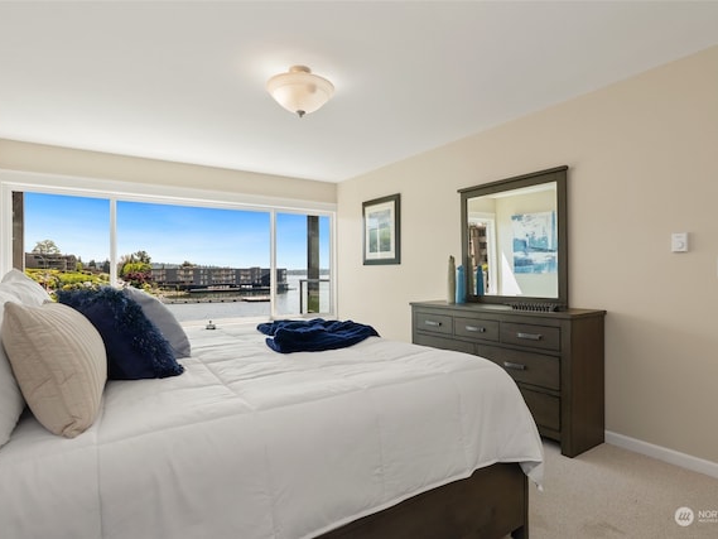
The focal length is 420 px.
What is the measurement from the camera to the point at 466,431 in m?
1.63

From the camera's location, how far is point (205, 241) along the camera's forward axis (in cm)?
521

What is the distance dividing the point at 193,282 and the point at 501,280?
11.8 feet

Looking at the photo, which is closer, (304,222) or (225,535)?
(225,535)

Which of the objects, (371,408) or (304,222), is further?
(304,222)

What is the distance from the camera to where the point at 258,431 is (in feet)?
4.06

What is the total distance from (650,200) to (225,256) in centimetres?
446

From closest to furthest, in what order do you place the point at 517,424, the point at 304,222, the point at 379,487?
the point at 379,487
the point at 517,424
the point at 304,222

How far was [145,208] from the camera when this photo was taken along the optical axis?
480 cm

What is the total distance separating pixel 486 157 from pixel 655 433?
245 cm

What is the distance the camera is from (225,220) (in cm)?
532

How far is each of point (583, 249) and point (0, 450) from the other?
10.8 ft

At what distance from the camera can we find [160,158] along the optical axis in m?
4.64

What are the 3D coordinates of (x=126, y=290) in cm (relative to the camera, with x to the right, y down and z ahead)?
(-111, 10, 203)

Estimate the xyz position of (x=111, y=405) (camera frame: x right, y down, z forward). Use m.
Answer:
(-0.77, 0.42, 1.32)

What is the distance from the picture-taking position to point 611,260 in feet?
9.52

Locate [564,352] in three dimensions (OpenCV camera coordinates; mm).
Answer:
(1326, 537, 2697)

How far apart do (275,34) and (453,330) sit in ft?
8.15

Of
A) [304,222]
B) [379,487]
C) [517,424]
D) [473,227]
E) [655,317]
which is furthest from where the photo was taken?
[304,222]

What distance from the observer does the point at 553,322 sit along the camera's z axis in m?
2.76

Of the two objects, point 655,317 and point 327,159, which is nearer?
point 655,317

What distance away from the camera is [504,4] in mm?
2018

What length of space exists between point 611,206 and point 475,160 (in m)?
1.33
